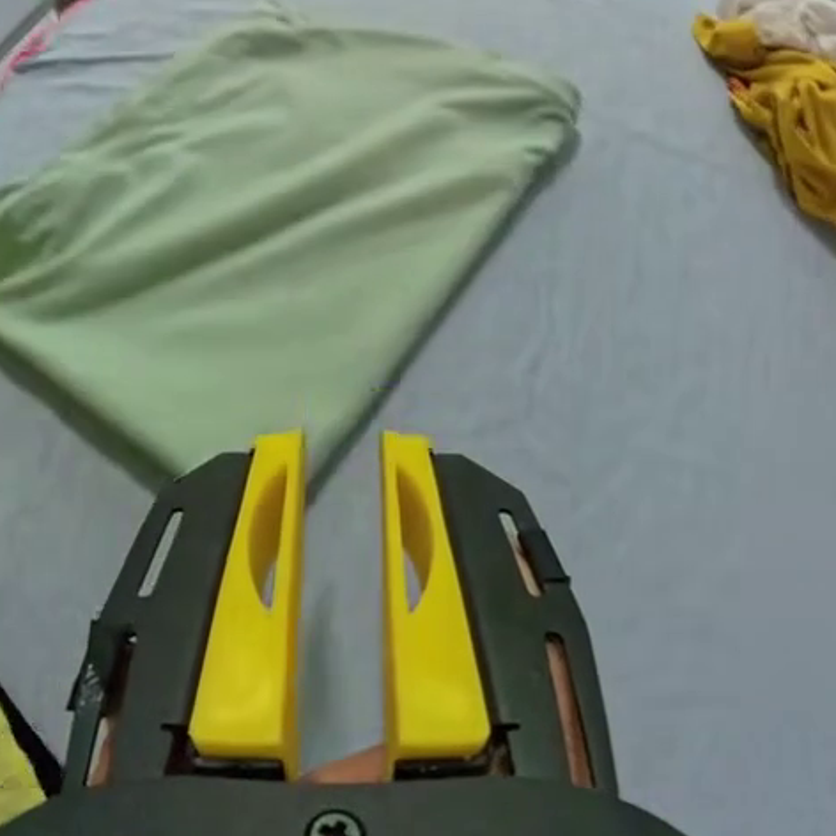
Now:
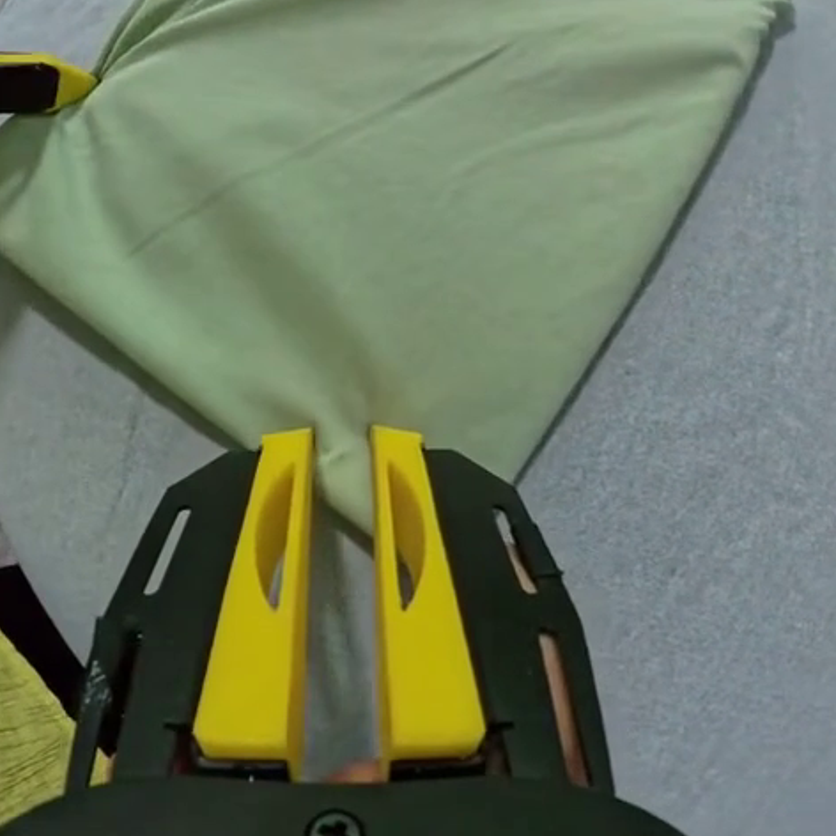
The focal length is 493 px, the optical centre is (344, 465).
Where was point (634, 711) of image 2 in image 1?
hidden
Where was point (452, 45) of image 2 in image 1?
[301, 182]
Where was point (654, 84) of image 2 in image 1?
[438, 201]
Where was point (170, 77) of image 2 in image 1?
[107, 192]
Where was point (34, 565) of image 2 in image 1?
out of view
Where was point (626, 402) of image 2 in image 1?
hidden
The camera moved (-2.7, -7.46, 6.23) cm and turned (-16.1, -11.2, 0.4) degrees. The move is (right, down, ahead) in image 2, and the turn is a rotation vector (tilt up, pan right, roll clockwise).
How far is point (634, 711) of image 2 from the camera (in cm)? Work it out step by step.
Match in image 1: hidden, so can't triangulate
Depth ≈ 18.4 cm
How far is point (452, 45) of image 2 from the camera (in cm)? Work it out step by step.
Match in image 1: (301, 182)
Lens distortion: too large to triangulate
Depth ≈ 17.7 cm
